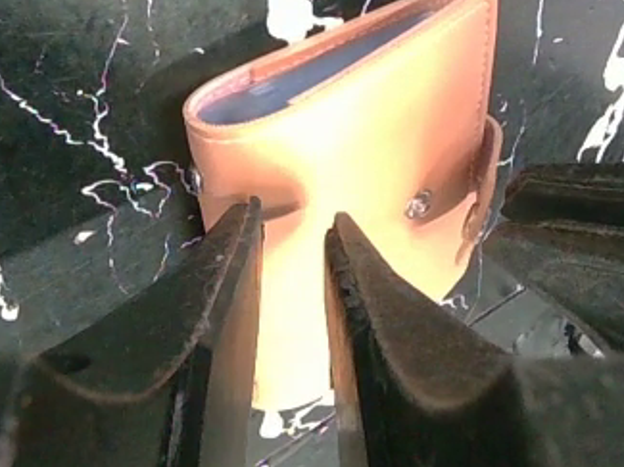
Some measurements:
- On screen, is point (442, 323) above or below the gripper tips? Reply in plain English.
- In the picture, point (442, 323) is below the gripper tips.
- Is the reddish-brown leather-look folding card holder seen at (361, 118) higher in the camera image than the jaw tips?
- Yes.
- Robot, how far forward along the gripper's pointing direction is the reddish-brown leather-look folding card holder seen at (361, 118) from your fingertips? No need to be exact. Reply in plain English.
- The along-axis distance from the fingertips to the reddish-brown leather-look folding card holder works out to 2 cm.
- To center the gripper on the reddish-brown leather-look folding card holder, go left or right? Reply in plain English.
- In the photo, the reddish-brown leather-look folding card holder is found to the right of the gripper.
